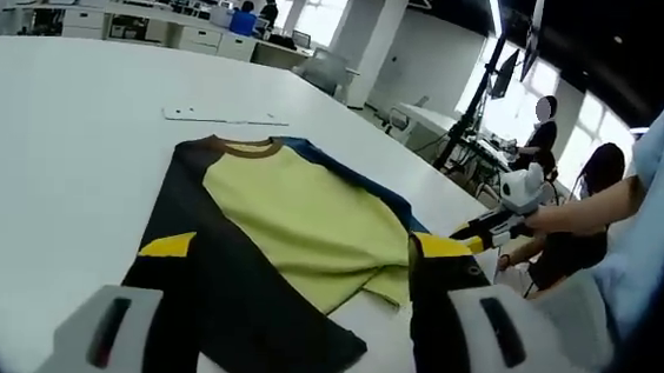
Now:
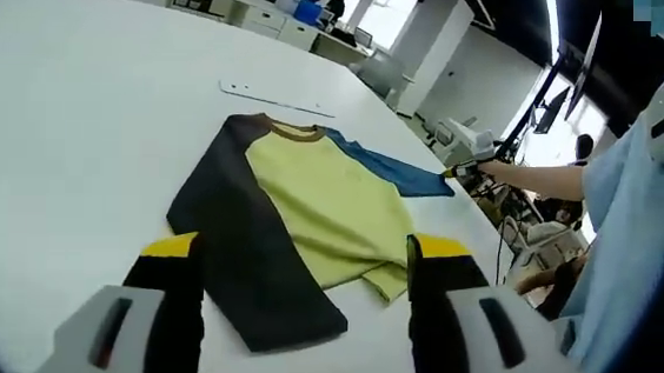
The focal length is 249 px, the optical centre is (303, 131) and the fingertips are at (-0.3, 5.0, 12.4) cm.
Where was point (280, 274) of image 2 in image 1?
[275, 313]
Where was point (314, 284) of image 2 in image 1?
[316, 311]
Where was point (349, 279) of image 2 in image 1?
[350, 296]
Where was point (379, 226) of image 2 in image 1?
[364, 231]
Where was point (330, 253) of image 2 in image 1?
[321, 274]
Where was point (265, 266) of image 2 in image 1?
[256, 307]
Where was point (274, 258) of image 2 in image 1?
[264, 295]
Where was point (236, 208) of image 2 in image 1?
[206, 249]
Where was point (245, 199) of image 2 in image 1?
[214, 235]
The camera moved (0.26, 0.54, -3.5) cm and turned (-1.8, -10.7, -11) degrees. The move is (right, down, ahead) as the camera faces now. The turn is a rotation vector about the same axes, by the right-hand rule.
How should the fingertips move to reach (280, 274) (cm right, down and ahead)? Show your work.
Match in image 1: (275, 313)
Lens distortion: too large to triangulate
Estimated depth ≈ 21.5 cm
Right of the camera ≈ -2.2 cm
Down from the camera ≈ 14.1 cm
Offset = (right, down, depth) - fingertips = (-2.2, 14.1, 21.5) - (-0.3, 5.0, 12.4) = (-1.9, 9.1, 9.1) cm
Would the fingertips close on that exact spot? no
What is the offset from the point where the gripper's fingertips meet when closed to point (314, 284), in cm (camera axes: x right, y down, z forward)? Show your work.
Match in image 1: (316, 311)
Lens distortion: too large to triangulate
Estimated depth ≈ 22.0 cm
Right of the camera ≈ 1.2 cm
Down from the camera ≈ 15.6 cm
Offset = (right, down, depth) - fingertips = (1.2, 15.6, 22.0) - (-0.3, 5.0, 12.4) = (1.5, 10.6, 9.6) cm
Would the fingertips close on that exact spot? no
